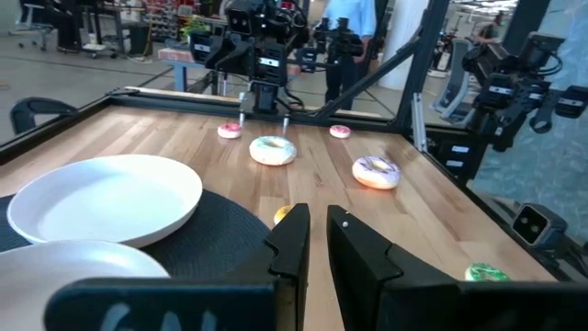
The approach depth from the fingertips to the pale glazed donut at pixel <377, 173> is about 36.4 cm.
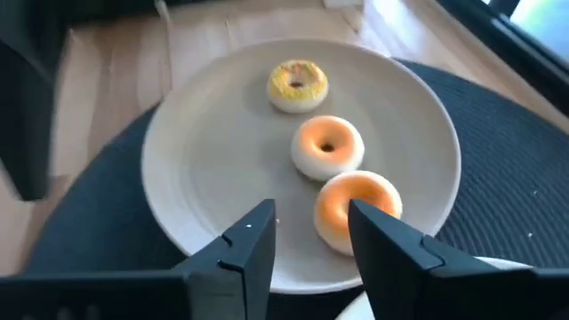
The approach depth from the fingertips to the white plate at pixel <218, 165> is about 9.2 cm.
